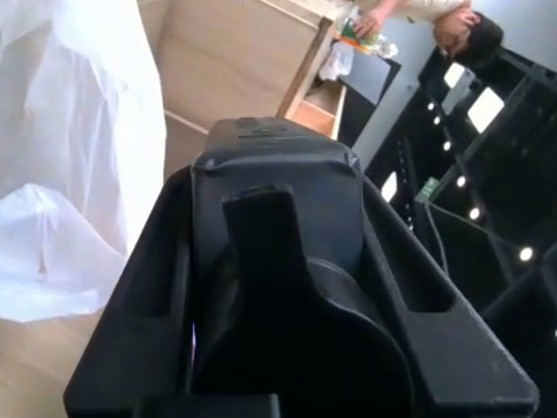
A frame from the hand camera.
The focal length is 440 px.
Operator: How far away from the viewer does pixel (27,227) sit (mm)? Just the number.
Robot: 446
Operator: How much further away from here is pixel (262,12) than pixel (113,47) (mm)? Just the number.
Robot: 377
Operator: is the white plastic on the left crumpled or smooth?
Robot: crumpled and wrinkled
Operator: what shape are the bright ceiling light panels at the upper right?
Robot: The larger ceiling panels are roughly rectangular.
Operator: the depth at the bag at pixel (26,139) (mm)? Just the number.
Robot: 457
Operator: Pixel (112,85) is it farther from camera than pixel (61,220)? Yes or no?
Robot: No
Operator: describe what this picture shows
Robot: A black gripper fills the middle of a tilted indoor view, with translucent white plastic on the left, pale wooden surfaces behind, and a dark-haired person reaching toward a colorful packet at the top under a dark ceiling with lights.
